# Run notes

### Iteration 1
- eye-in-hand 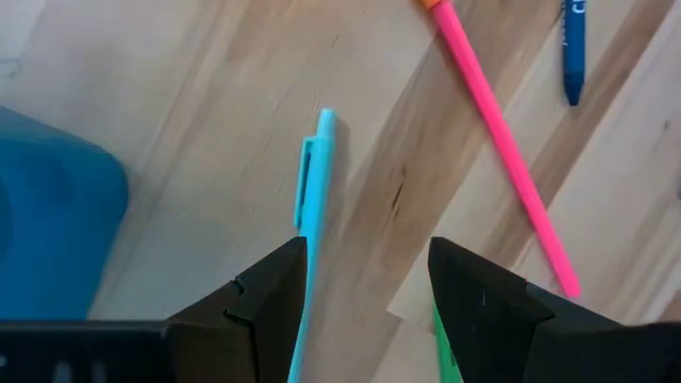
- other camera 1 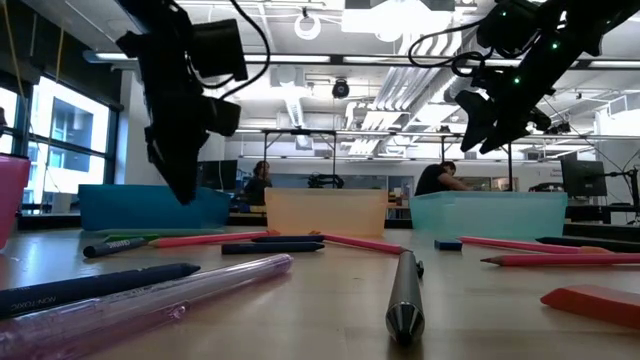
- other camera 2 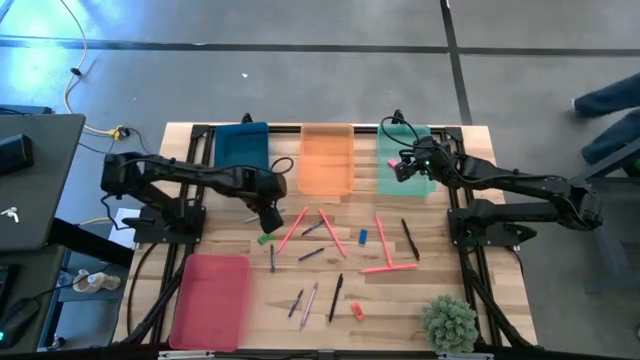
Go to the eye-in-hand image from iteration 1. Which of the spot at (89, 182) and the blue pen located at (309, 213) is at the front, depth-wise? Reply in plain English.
The spot at (89, 182) sits closer.
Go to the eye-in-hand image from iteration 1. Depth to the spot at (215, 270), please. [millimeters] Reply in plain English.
Somewhere near 146mm.

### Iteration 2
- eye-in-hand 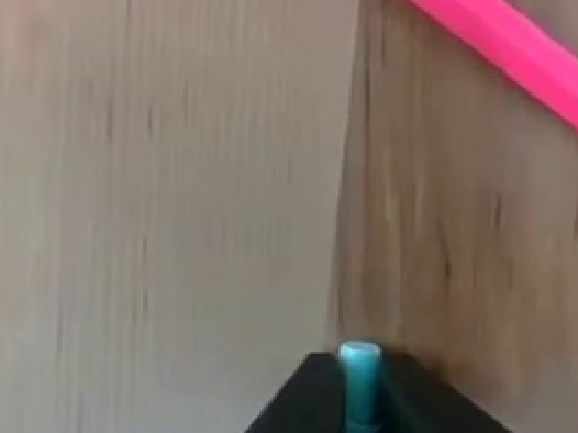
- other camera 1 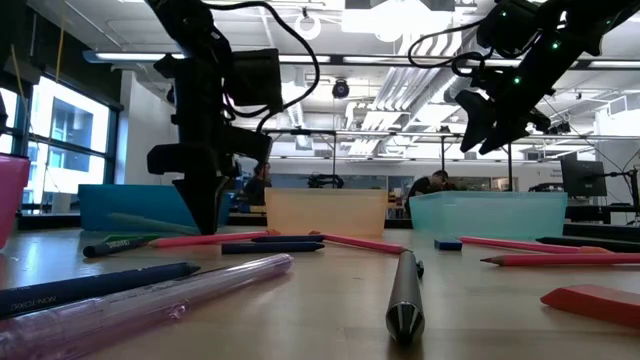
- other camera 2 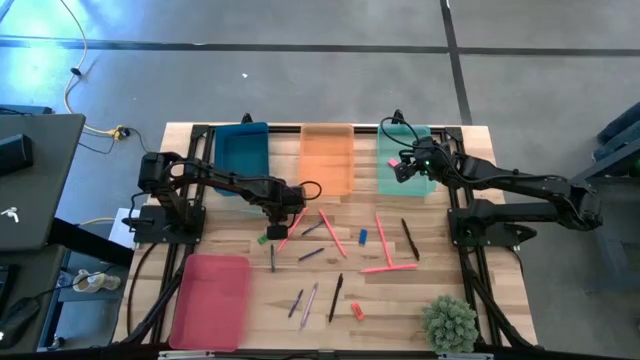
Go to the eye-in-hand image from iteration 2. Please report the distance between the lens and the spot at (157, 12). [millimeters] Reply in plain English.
The camera is 99mm from the spot at (157, 12).
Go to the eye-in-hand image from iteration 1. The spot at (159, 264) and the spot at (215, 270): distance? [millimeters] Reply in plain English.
About 23mm, straight-line.
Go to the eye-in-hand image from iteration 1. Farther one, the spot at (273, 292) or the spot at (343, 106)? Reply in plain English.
I think the spot at (343, 106).
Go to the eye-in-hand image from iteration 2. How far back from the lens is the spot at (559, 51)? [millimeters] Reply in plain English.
Roughly 93mm.
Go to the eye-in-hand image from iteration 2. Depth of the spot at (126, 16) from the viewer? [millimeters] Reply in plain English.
The camera is 100mm from the spot at (126, 16).
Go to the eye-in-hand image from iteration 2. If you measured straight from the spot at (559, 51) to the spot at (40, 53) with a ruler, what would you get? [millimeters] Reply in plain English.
It comes to 70mm.
